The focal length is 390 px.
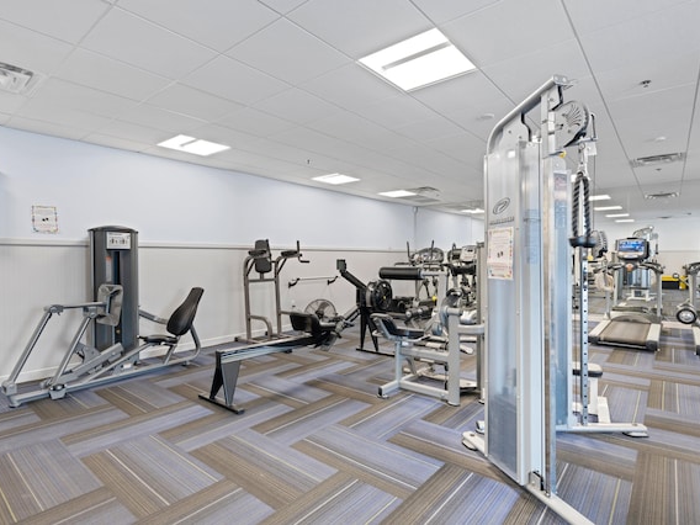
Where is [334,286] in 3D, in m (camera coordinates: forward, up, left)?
(7.51, -0.46, 0.28)

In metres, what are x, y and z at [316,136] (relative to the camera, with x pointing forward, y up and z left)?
(4.38, 1.40, 0.37)

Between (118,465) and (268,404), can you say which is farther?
(268,404)

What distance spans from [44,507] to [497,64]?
12.4 feet

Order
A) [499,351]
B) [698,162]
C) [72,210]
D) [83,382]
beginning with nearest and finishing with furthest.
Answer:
[499,351], [83,382], [72,210], [698,162]

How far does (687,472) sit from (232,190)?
18.9ft

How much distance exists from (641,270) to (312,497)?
31.9 feet

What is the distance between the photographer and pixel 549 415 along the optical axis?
1.91 m

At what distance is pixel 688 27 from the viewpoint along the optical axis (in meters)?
2.25

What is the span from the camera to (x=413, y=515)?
1.89 m

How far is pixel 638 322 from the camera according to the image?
6.20 metres

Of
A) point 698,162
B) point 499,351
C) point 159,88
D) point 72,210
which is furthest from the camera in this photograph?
point 698,162

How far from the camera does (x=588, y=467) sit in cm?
226

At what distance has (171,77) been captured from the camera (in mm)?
3007

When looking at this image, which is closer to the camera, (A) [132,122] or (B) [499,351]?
(B) [499,351]

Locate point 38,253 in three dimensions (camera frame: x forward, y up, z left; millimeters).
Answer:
(4243, 96, 3244)

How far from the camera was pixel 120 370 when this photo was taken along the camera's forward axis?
13.5ft

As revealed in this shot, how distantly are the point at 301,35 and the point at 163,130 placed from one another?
2391 mm

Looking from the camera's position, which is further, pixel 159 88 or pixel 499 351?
pixel 159 88

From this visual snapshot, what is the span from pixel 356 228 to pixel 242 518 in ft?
21.6

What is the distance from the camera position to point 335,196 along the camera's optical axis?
7674 mm

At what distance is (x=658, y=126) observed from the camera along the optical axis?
13.0 feet

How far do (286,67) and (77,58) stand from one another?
1.38 m
